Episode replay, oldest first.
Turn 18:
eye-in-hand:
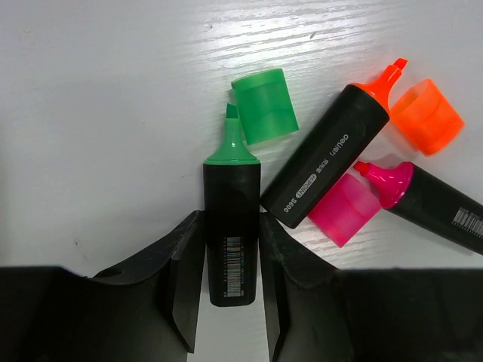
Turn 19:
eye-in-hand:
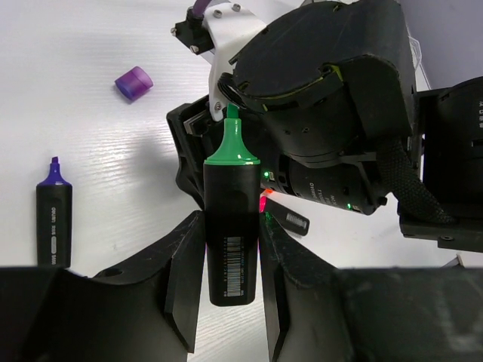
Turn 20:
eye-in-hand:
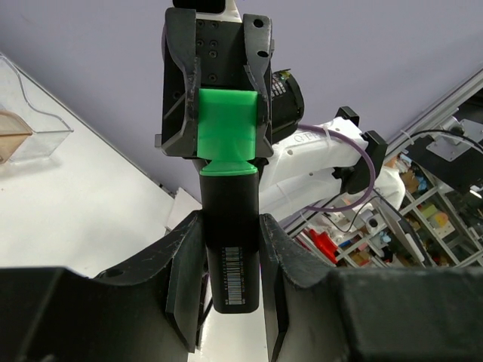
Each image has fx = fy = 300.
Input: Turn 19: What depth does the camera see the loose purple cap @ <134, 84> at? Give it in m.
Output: Maybe 0.310 metres.
